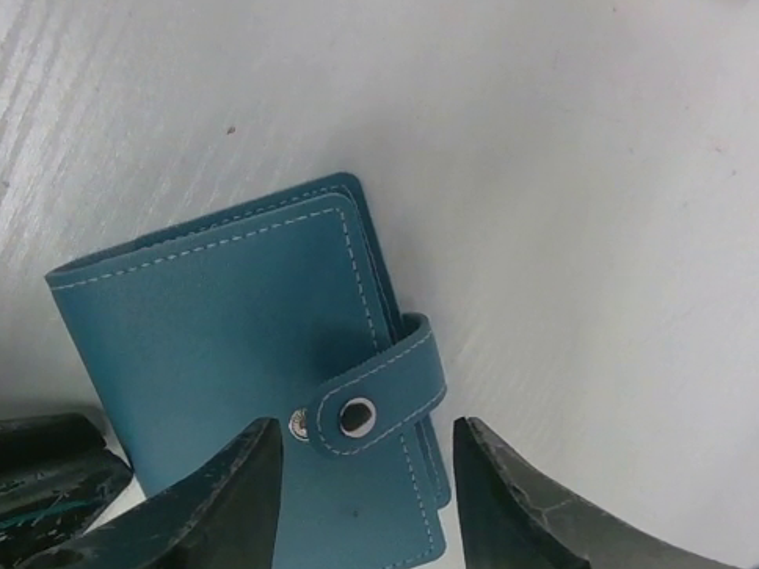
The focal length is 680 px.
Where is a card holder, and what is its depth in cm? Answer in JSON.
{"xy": [236, 320], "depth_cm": 16.2}
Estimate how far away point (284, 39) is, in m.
0.161
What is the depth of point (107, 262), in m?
0.154
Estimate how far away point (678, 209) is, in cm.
19.7
